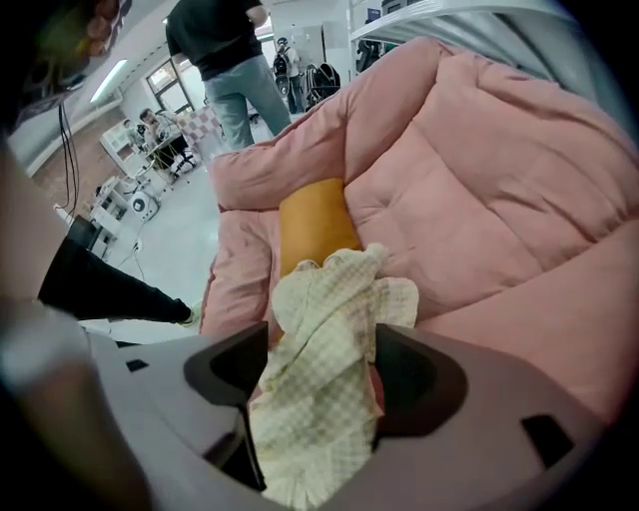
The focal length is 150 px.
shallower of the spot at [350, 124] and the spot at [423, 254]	The spot at [423, 254]
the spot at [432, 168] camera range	20 centimeters
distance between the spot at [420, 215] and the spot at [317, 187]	24 centimeters
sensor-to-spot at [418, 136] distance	22 centimeters
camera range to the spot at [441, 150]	18 centimeters
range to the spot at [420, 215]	23 centimeters
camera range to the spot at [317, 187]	36 centimeters
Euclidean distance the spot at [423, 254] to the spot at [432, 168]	15 centimeters
